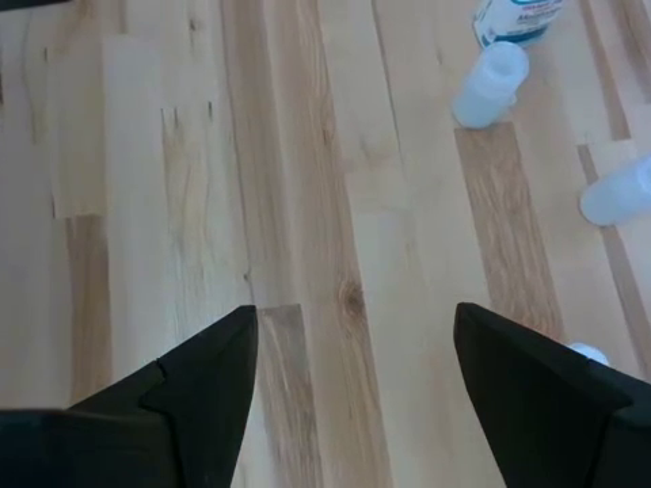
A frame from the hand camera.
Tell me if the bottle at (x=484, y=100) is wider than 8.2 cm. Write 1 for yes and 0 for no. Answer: 0
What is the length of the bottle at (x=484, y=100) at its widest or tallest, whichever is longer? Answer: 6.6 cm
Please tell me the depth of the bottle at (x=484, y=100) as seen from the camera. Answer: 29.6 cm
